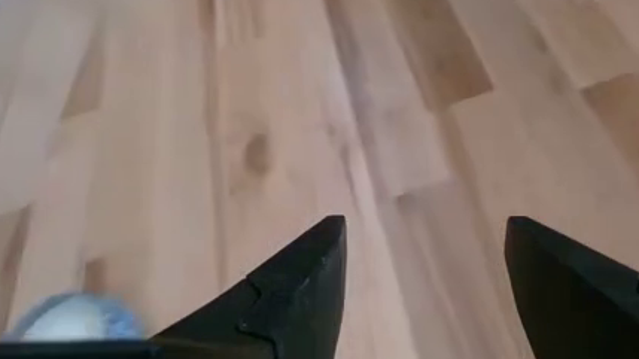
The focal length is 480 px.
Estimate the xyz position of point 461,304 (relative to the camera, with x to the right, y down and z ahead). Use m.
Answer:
(0.068, 0.060, 0.228)

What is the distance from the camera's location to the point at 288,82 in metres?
0.339

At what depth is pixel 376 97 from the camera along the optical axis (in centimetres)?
30.8

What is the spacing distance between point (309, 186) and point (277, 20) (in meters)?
0.158

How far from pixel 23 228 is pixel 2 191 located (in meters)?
0.045

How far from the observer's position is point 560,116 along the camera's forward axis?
0.258m

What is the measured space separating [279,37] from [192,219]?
151 millimetres

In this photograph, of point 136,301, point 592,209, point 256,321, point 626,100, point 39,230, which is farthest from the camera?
point 39,230

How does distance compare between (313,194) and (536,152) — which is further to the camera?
(313,194)

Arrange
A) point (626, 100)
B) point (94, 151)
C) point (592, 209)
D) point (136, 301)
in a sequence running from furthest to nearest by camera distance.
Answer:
point (94, 151), point (136, 301), point (626, 100), point (592, 209)

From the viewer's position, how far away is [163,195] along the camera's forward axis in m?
0.322

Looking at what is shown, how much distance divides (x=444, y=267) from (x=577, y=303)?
17.1cm

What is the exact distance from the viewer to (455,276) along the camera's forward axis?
0.771ft

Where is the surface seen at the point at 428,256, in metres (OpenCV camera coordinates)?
(0.056, 0.040, 0.245)

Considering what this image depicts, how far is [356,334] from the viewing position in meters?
0.238

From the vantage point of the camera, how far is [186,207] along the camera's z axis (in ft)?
1.021

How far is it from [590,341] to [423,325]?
0.167 m

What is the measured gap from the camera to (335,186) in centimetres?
28.4

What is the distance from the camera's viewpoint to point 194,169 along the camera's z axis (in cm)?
32.6

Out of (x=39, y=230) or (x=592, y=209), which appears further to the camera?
(x=39, y=230)

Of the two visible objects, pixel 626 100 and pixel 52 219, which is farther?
pixel 52 219

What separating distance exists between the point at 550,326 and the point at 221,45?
1.143 feet

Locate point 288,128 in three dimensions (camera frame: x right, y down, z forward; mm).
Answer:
(-19, -33, 318)
